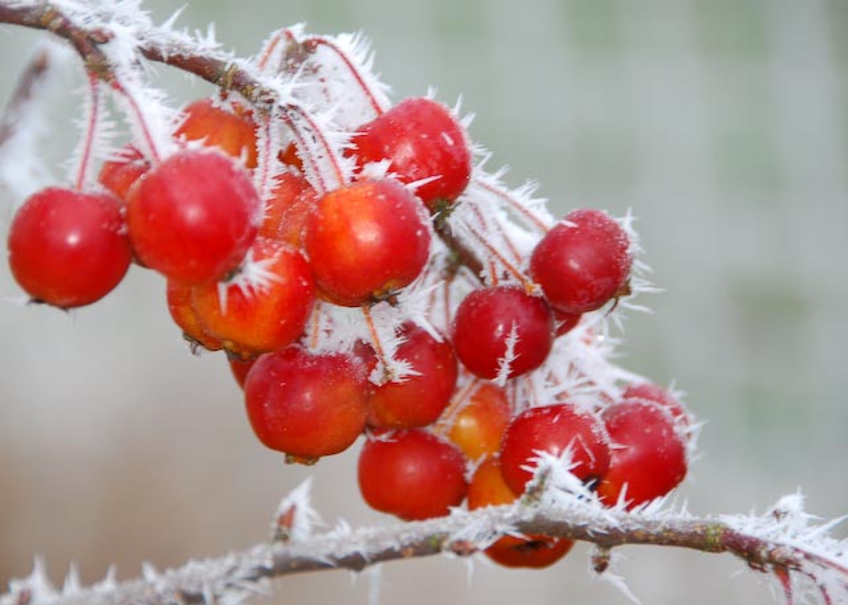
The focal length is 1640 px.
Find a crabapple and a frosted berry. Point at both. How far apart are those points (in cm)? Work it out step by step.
Crabapple: at (194, 216), depth ~ 22.6 cm
Frosted berry: at (366, 241), depth ~ 23.9 cm
Gap in the image plane ~ 2.4 cm
Depth gap = 23.9 - 22.6 = 1.3 cm
Total distance = sqrt(gap in the image plane**2 + depth gap**2) = sqrt(2.4**2 + 1.3**2) = 2.7 cm
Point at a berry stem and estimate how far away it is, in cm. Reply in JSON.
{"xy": [89, 133], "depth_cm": 24.4}
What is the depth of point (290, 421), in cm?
25.9
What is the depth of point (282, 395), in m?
0.259
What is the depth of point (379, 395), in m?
0.276
